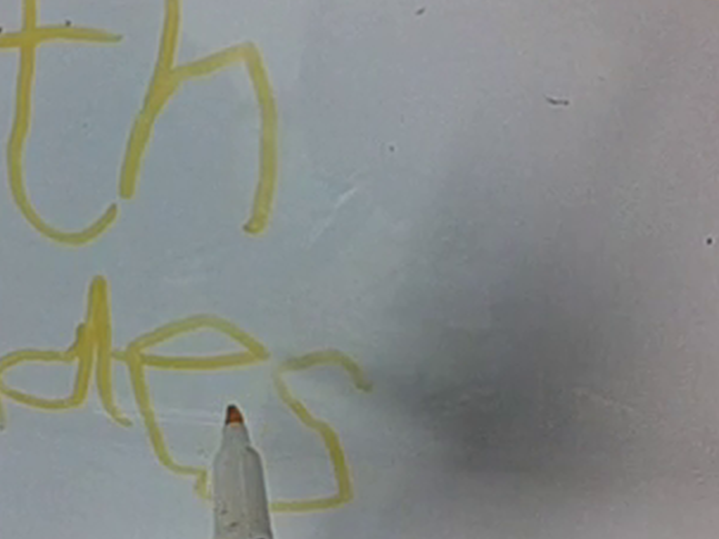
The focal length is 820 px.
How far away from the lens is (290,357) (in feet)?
0.575

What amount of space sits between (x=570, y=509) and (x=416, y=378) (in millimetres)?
54

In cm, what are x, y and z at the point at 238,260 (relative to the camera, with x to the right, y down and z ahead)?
(-2.5, -0.2, 16.6)

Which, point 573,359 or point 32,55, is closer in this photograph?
point 32,55

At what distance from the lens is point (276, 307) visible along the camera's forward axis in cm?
17.0

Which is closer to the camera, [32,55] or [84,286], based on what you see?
[32,55]

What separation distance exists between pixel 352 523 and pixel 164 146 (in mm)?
102

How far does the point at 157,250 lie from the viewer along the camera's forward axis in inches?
6.57

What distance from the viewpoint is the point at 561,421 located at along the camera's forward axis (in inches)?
6.99

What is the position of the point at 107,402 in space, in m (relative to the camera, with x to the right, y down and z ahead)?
(-0.059, 0.032, 0.185)

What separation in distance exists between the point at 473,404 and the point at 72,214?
9.6cm

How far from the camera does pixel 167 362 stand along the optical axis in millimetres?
179

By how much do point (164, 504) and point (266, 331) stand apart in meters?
0.060

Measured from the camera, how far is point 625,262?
0.524 feet

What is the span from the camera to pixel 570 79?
14.4cm

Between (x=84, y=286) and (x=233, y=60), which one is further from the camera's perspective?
(x=84, y=286)

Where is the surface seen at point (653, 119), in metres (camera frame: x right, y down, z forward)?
(0.056, -0.028, 0.146)

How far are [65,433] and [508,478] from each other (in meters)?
0.108

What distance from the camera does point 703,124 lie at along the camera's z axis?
146mm

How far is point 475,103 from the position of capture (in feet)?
0.485

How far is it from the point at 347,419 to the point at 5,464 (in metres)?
0.093
